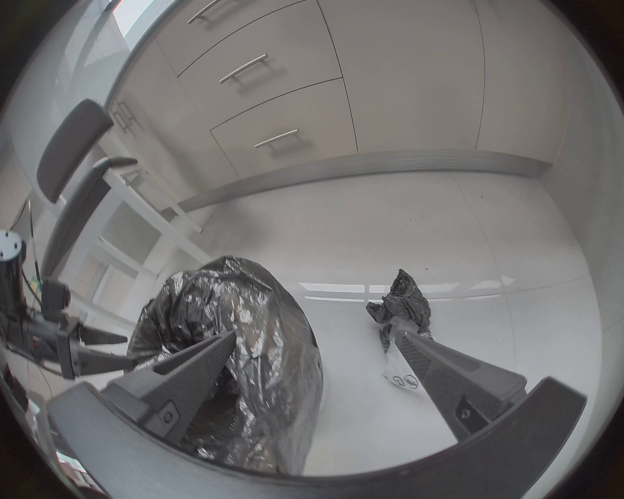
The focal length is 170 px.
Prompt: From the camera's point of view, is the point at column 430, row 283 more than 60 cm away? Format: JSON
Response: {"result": false}

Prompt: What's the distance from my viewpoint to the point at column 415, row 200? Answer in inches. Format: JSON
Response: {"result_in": 17.4}

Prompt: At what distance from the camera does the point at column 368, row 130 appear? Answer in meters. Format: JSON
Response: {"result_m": 0.398}

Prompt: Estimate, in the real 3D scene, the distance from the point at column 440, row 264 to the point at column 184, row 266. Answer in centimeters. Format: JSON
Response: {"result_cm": 88.1}

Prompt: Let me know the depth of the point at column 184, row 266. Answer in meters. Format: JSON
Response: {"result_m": 0.608}

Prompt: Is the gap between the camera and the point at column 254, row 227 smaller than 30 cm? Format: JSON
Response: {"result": false}

